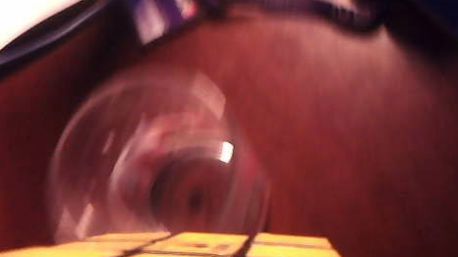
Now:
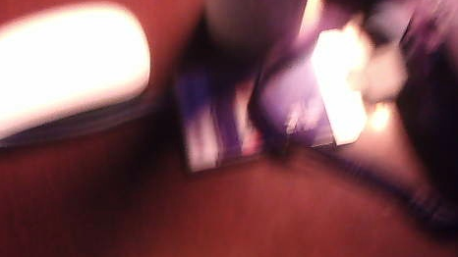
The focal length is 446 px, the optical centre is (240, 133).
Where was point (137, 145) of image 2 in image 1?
[98, 40]
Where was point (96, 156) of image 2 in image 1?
[68, 58]
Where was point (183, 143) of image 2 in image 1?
[133, 27]
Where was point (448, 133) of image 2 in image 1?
out of view
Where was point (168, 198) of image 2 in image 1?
[131, 73]
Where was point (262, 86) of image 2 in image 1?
out of view
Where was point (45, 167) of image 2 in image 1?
[31, 78]
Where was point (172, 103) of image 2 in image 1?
out of view
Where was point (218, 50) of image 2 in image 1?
out of view
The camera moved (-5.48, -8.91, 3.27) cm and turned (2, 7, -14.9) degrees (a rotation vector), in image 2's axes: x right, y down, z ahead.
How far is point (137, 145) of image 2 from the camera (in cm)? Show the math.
Match in image 1: (98, 40)
Lens distortion: small
Corrected for the turn = (98, 40) rotated by (-2, -7, 14.9) degrees = (66, 11)
Parallax in y = 11 − 145 = -134 px
Pixels from centre = 11 − 133 = -122 px
Depth = (focal length × move down − pixels from centre × move ahead) / parallax = (446 × (-8.91) − (-122) × 3.27) / (-134) = (-3973.86 − (-398.94)) / (-134) = -3574.92 / (-134) = 26.7 cm
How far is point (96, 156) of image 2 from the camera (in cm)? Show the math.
Match in image 1: (68, 58)
Lens distortion: small
Corrected for the turn = (68, 58) rotated by (-2, -7, 14.9) degrees = (29, 19)
Parallax in y = 19 − 156 = -137 px
Pixels from centre = 19 − 133 = -114 px
Depth = (focal length × move down − pixels from centre × move ahead) / parallax = (446 × (-8.91) − (-114) × 3.27) / (-137) = (-3973.86 − (-372.78)) / (-137) = -3601.08 / (-137) = 26.3 cm
